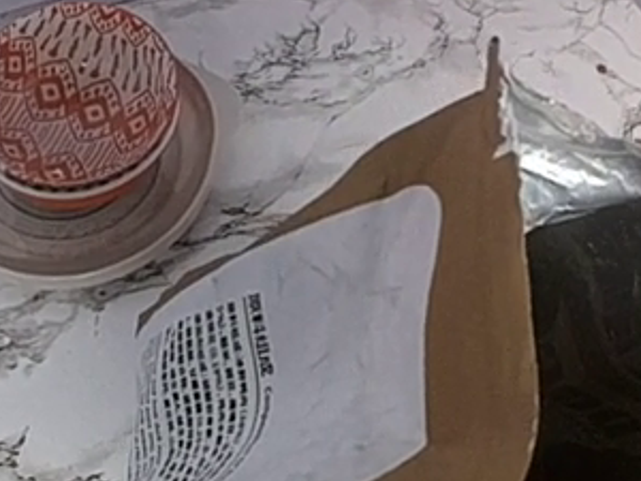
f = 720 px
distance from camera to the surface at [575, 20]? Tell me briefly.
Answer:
Roughly 583 mm from the viewpoint.
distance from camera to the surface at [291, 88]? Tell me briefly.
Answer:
Roughly 492 mm from the viewpoint.
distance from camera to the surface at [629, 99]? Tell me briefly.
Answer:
Roughly 554 mm from the viewpoint.
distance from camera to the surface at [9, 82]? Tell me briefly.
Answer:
Roughly 387 mm from the viewpoint.
